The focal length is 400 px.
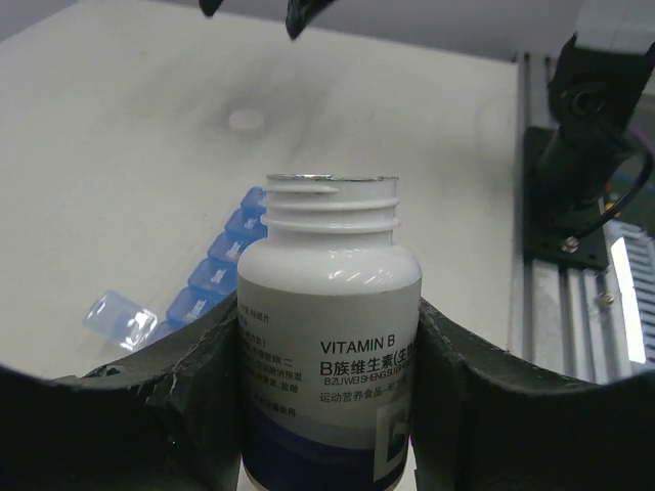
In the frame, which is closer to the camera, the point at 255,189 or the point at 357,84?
the point at 255,189

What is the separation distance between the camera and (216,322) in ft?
0.349

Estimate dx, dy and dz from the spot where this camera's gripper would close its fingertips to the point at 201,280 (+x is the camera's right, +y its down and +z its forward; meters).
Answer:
(-0.094, 0.005, 0.147)

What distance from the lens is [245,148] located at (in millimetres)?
429

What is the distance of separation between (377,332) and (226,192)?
322 mm

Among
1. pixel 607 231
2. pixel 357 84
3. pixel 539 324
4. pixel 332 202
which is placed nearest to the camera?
pixel 332 202

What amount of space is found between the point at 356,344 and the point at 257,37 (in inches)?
24.36

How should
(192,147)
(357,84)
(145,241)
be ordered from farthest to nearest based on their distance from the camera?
1. (357,84)
2. (192,147)
3. (145,241)

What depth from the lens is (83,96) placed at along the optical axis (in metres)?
0.482

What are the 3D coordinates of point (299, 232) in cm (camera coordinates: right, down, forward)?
(-0.7, -0.4, 9.4)

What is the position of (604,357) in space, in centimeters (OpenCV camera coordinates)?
(20.5, 8.0, 29.4)

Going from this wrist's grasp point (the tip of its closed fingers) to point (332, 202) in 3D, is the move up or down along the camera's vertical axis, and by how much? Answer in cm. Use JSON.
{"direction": "up", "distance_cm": 2.9}

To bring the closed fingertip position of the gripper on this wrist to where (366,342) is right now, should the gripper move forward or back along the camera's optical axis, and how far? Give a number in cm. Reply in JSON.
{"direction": "back", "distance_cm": 5.8}

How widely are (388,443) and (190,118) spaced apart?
0.448m

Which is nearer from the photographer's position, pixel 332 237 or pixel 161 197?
pixel 332 237

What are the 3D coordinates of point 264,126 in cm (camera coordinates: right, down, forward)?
(-7.2, -14.0, 45.6)

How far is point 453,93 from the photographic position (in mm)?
515

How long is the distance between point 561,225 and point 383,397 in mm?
336

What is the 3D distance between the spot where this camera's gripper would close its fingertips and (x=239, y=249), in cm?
18.1

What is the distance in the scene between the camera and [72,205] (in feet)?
1.210

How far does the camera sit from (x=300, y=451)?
0.096 m

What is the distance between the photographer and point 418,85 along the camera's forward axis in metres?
0.525

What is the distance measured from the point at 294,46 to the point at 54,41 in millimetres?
344

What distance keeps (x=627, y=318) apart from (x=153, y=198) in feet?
1.381

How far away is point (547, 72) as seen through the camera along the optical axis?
565 mm

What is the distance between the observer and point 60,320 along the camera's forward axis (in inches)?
11.64

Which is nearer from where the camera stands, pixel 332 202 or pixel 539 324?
pixel 332 202
